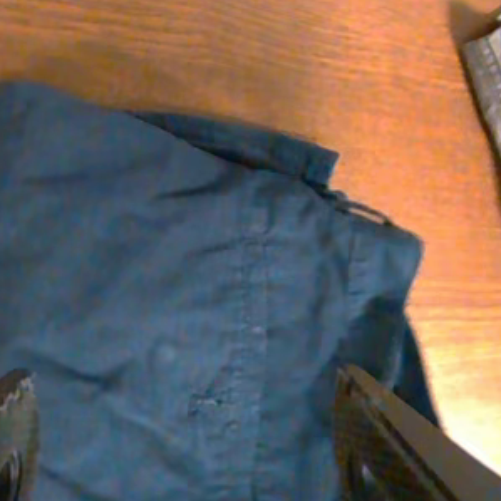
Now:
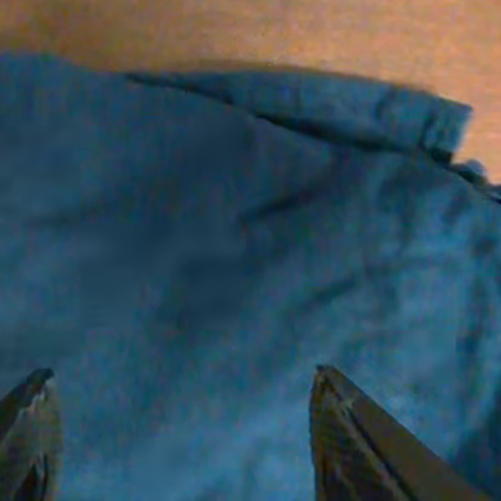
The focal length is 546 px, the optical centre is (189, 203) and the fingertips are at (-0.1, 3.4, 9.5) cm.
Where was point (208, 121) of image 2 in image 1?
[148, 141]
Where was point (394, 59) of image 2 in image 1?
[287, 116]
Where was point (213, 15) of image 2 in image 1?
[158, 75]
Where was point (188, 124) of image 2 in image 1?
[133, 137]
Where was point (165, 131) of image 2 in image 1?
[115, 139]
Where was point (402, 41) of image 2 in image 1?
[293, 105]
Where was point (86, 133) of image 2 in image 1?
[64, 136]
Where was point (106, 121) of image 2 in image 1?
[78, 130]
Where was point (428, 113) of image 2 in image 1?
[306, 155]
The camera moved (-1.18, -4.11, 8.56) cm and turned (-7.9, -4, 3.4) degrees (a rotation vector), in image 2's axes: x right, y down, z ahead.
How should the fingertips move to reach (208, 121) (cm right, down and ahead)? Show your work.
Match in image 1: (148, 141)
Lens distortion: small
Without the rotation = (148, 141) rotated by (7.9, 4, -3.4) degrees = (180, 65)
Parallax in y = 65 - 121 = -56 px
Pixels from centre = 65 - 203 = -138 px
Depth = (focal length * move down - pixels from centre * move ahead) / parallax = (546 * (-4.11) - (-138) * 8.56) / (-56) = (-2244.06 - (-1181.28)) / (-56) = -1062.78 / (-56) = 19.0 cm
Right of the camera = (x - centre x) * depth / focal length = (208 - 189) * 19.0 / 546 = 0.7 cm
Down from the camera = (y - centre y) * depth / focal length = (121 - 203) * 19.0 / 546 = -2.9 cm
From the fingertips = (right, down, depth) - fingertips = (0.7, -2.9, 19.0) - (-0.1, 3.4, 9.5) = (0.8, -6.3, 9.5) cm
Between the fingers? no
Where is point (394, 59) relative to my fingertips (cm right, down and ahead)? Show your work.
Match in image 1: (287, 116)
Lens distortion: small
Without the rotation = (287, 116) rotated by (7.9, 4, -3.4) degrees = (323, 27)
Parallax in x = 323 - 394 = -71 px
Pixels from centre = 323 - 189 = 134 px
Depth = (focal length * move right - pixels from centre * move ahead) / parallax = (546 * (-1.18) - 134 * 8.56) / (-71) = (-644.28 - 1147.04) / (-71) = -1791.32 / (-71) = 25.2 cm
Right of the camera = (x - centre x) * depth / focal length = (394 - 189) * 25.2 / 546 = 9.5 cm
Down from the camera = (y - centre y) * depth / focal length = (59 - 203) * 25.2 / 546 = -6.6 cm
From the fingertips = (right, down, depth) - fingertips = (9.5, -6.6, 25.2) - (-0.1, 3.4, 9.5) = (9.6, -10.0, 15.7) cm
Between the fingers? no
